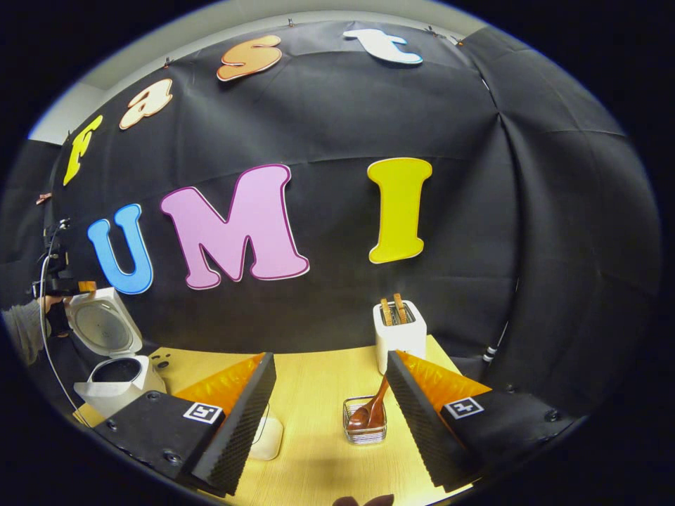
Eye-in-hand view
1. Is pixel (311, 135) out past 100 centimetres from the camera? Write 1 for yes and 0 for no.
0
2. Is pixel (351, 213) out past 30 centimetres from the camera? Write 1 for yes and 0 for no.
1
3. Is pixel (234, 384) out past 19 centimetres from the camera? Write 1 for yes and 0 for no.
0
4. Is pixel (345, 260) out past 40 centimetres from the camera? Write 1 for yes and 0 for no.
1
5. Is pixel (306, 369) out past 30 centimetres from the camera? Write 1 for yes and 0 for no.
1
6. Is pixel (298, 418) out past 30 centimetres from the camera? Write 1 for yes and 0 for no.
1
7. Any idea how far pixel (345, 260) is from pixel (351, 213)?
13 centimetres or so.
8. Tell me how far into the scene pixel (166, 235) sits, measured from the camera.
Somewhere near 47 centimetres.
